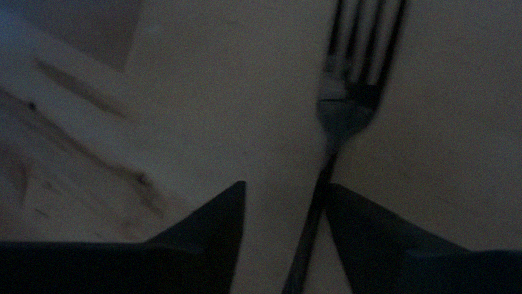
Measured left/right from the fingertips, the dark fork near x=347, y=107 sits 0.7 in right.
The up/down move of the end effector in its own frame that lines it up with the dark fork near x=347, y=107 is 1.5 in up.
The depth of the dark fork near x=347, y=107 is 3.4 in.
